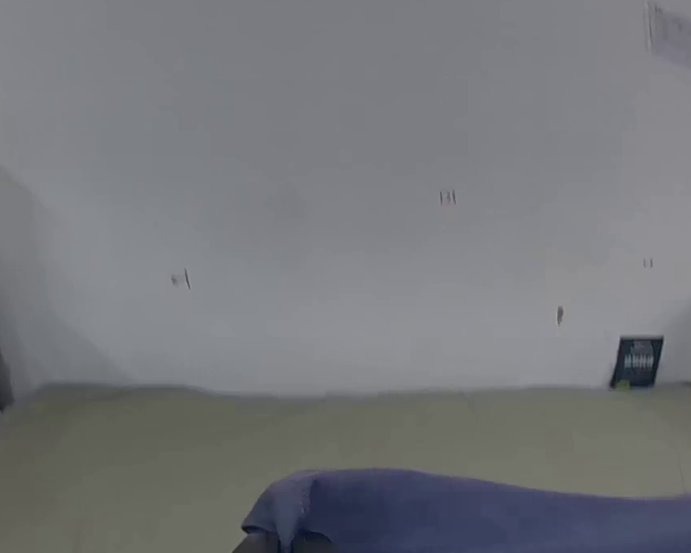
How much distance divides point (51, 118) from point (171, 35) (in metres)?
0.377

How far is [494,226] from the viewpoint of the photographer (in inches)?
43.20

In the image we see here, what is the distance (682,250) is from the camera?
112.0 cm

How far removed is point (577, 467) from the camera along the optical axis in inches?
31.82

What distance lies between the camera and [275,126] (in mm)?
1021

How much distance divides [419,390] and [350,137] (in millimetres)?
639

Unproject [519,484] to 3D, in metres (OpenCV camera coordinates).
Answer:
(0.337, 0.377, 0.768)

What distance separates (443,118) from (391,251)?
1.111 feet

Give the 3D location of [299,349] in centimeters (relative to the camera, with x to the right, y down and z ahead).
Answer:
(-11.6, 18.6, 116.0)

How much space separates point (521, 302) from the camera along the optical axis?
1.148m

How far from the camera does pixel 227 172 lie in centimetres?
104.5

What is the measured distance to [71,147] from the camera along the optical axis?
1006 millimetres

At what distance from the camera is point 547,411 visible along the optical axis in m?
1.031

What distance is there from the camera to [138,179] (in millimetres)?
1037

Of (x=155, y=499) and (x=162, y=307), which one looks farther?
(x=162, y=307)

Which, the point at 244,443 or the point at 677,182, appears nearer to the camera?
the point at 244,443

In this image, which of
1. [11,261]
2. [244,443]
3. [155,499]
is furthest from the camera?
[11,261]

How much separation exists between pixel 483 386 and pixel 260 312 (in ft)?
2.082

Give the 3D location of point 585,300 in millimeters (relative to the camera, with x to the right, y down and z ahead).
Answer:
(656, 47, 1151)

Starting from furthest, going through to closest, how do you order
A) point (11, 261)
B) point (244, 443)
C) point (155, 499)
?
1. point (11, 261)
2. point (244, 443)
3. point (155, 499)

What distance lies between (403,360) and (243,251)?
1.621ft

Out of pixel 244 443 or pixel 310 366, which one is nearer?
pixel 244 443

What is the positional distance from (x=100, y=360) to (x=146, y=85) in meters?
0.758
